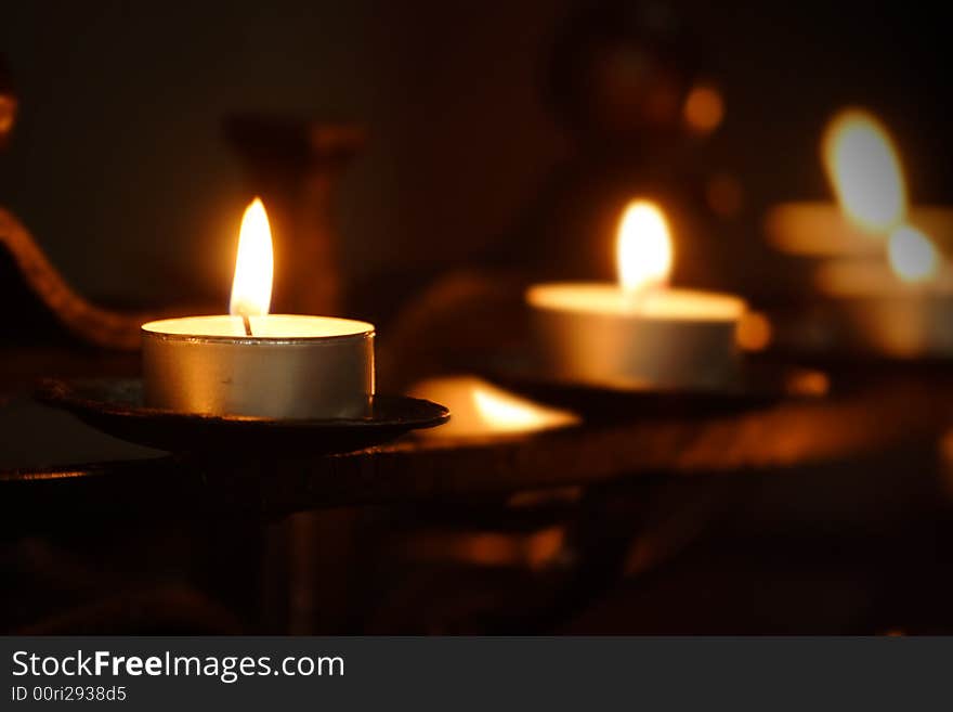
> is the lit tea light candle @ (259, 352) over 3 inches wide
no
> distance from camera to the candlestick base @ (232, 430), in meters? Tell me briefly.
The distance from the camera to the candlestick base @ (232, 430) is 0.34 meters.
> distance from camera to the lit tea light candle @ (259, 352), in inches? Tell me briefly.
From the lens, the lit tea light candle @ (259, 352) is about 14 inches away.
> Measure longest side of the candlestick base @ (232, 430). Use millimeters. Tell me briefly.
A ruler laid along the candlestick base @ (232, 430) would read about 66 millimeters.
